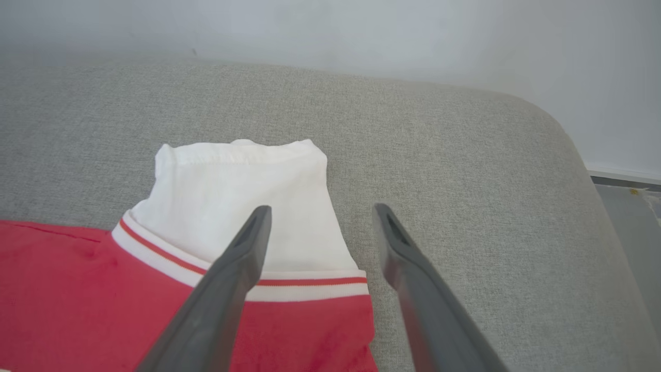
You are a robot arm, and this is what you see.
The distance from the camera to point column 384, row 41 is 0.374m.
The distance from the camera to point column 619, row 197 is 0.684m.
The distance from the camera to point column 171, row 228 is 0.164m.
